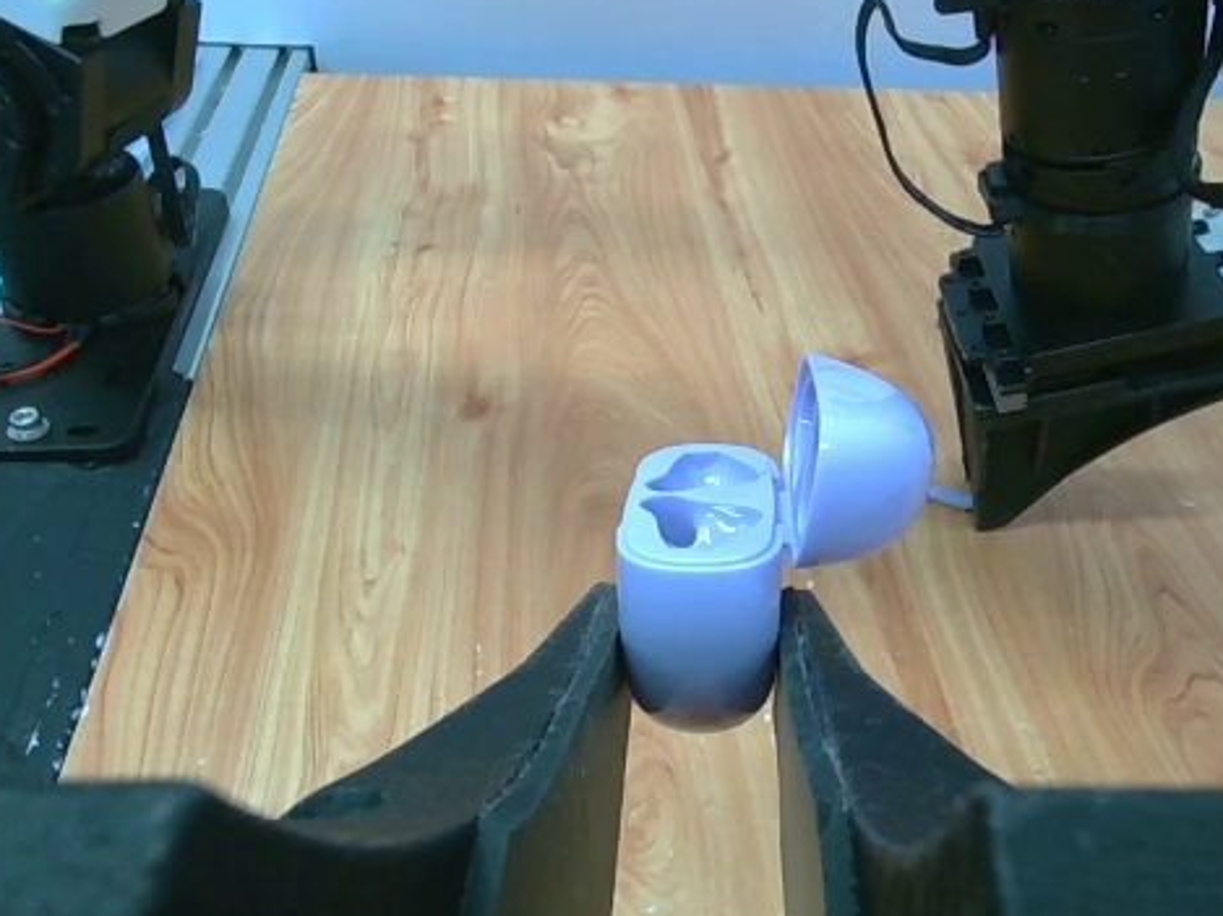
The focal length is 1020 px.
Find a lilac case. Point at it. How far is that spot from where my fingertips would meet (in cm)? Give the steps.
Where the fingertips would meet: at (704, 612), depth ≈ 14.9 cm
Lilac case: at (713, 525), depth ≈ 12.6 cm
Forward = object depth − fingertip depth = 12.6 − 14.9 = -2.3 cm
Right of the fingertips ≈ 0.2 cm
Down from the fingertips ≈ -1.4 cm
Straight-line distance = √(forward² + right² + down²) = √((-2.3)² + 0.2² + (-1.4)²) = 2.7 cm
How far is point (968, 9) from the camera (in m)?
0.28
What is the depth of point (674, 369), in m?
0.46
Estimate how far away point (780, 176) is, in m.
0.61
